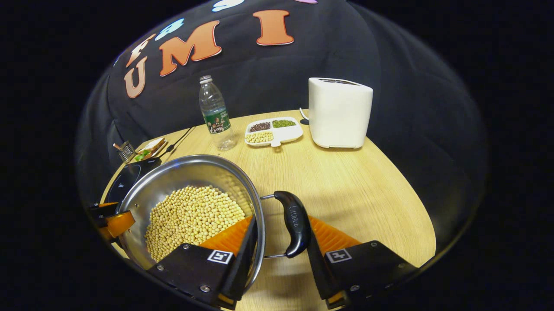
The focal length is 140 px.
So how far is the surface at [253, 92] from the surface at [195, 220]?
(A) 1135 mm
(B) 568 mm
(C) 284 mm
(D) 2267 mm
Answer: B
What is the range offset of the surface at [195, 220] behind the surface at [260, 221]?
(A) 29 mm
(B) 51 mm
(C) 89 mm
Answer: B
Is the surface at [198, 210] nearer to the camera than the surface at [253, 92], or the other way round?
(A) the surface at [198, 210]
(B) the surface at [253, 92]
Answer: A
Can you tell me which is farther away, the surface at [381, 208] or the surface at [270, 77]?
(A) the surface at [270, 77]
(B) the surface at [381, 208]
Answer: A
What's the depth to the surface at [254, 151]?
(A) 321 mm
(B) 1422 mm
(C) 152 mm
(D) 675 mm
Answer: A
